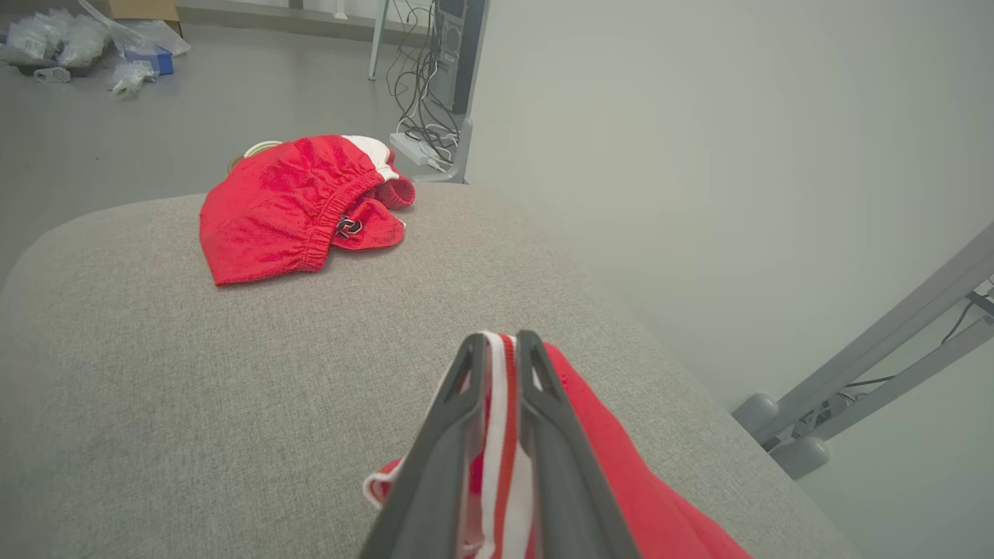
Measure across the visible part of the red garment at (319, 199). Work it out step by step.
True size ≈ 17.4 cm
Edges: (201, 240), (398, 173)
Size in the image = √((398 − 201)² + (240 − 173)²) = 208 px
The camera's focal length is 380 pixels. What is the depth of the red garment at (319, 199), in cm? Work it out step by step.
Distance from the camera = focal length × true size / size in the image = 380 × 17.4 / 208 = 31.8 cm
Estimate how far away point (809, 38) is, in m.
0.399
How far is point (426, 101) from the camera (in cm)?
155.0
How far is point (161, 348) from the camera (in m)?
0.229
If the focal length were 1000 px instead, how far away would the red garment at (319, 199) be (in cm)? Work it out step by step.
Distance from the camera = focal length × true size / size in the image = 1000 × 17.4 / 208 = 83.7 cm
